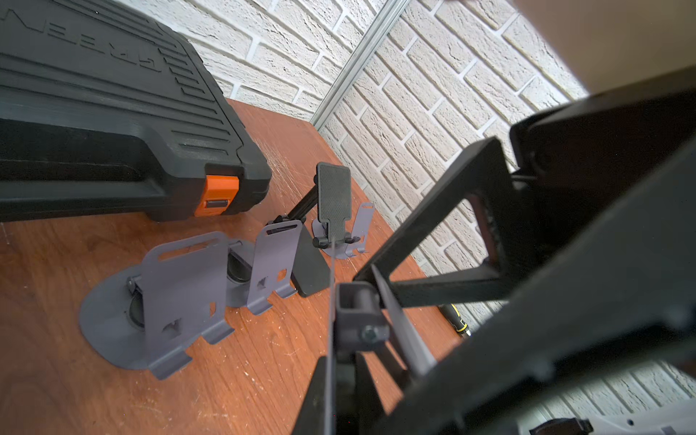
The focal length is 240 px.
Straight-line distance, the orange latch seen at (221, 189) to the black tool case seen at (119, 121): 9 cm.
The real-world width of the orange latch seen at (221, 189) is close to 3 cm.
